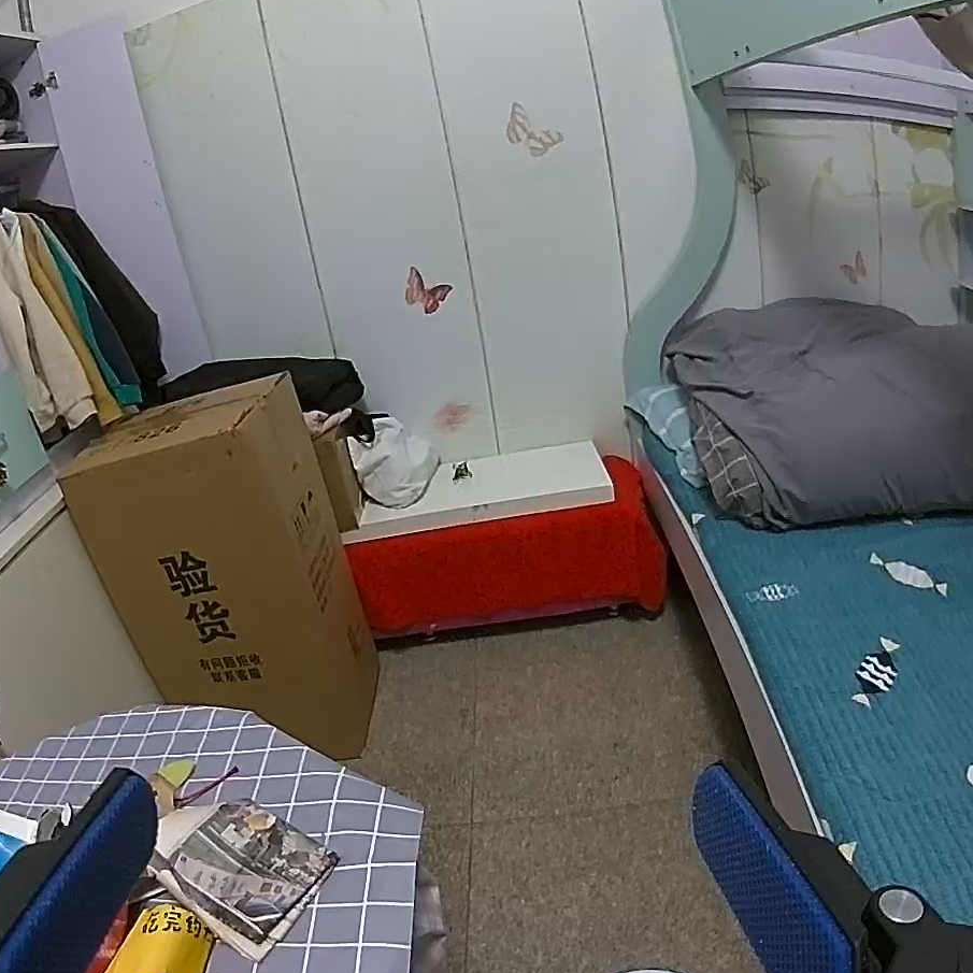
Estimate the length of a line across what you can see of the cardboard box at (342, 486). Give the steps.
Real size ~ 24.7 cm
Opposite edges: (327, 434), (355, 528)
Apparent size = sqrt((355 - 327)**2 + (528 - 434)**2) = 98 px
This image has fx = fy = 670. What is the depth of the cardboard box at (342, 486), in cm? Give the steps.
Depth = focal length * real size / apparent size = 670 * 24.7 / 98 = 168.9 cm
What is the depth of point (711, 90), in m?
1.213
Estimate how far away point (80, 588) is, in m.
1.256
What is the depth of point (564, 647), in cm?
170.2
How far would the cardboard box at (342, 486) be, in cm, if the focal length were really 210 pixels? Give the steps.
Depth = focal length * real size / apparent size = 210 * 24.7 / 98 = 52.9 cm
